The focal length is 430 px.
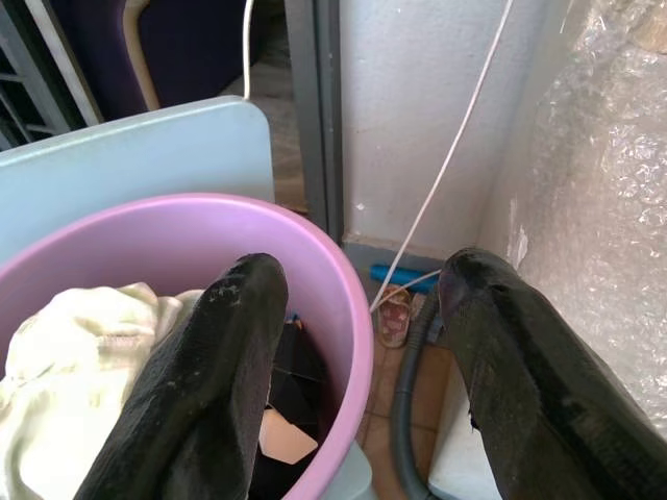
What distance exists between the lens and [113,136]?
397 mm

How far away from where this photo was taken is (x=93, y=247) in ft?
1.266

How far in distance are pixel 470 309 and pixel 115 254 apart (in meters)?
0.395

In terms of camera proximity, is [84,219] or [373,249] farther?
[373,249]

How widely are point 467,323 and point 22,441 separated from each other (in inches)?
11.33

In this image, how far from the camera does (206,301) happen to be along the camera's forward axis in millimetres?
73

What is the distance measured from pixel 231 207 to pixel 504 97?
568mm

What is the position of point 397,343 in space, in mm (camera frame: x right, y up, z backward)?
(133, -209, -957)

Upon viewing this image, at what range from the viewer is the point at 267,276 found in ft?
0.290

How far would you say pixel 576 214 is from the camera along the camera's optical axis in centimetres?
23.3

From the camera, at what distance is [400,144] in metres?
0.867

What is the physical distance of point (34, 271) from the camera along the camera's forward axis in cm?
36.0

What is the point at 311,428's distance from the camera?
381 mm

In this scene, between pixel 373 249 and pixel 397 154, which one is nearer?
pixel 397 154

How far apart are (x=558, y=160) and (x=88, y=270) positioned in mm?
396

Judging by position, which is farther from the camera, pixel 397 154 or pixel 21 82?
pixel 21 82

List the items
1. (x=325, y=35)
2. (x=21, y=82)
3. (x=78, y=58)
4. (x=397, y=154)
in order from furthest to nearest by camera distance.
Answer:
(x=78, y=58)
(x=21, y=82)
(x=397, y=154)
(x=325, y=35)

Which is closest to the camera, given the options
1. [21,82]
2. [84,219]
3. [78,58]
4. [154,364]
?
[154,364]

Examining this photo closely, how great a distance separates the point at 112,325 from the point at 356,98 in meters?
0.664

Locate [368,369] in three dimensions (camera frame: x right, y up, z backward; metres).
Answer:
(0.020, -0.079, -0.280)

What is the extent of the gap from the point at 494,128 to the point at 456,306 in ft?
2.543

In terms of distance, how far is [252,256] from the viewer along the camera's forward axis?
0.313 feet

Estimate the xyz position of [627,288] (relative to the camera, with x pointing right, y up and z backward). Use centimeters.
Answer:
(15.9, -2.1, -23.2)
